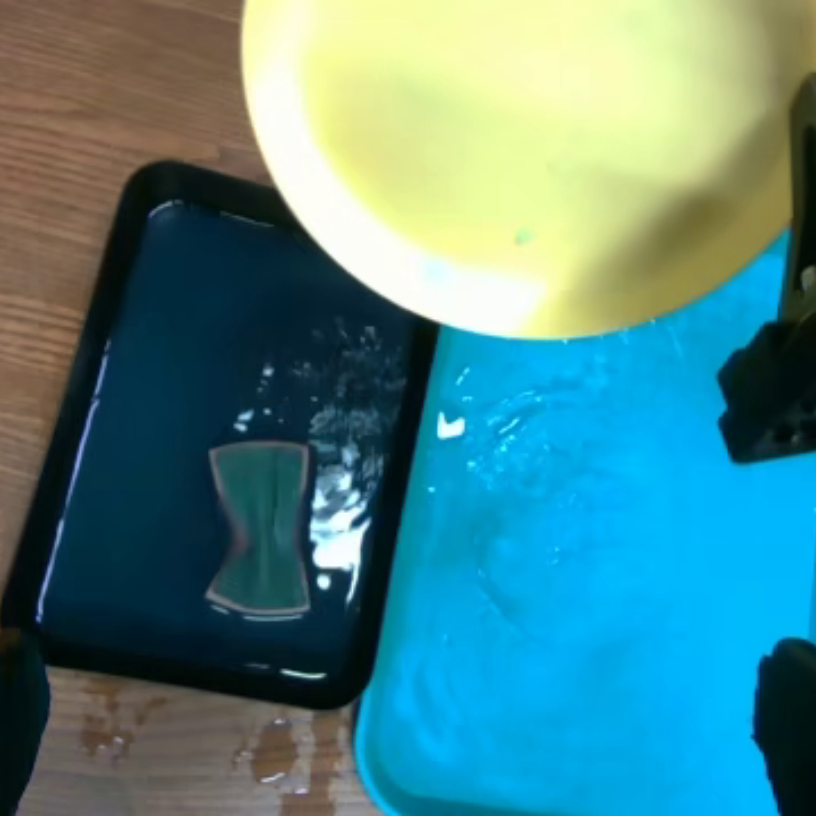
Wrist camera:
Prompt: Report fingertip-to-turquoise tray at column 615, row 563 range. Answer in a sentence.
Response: The gap is 391 millimeters.

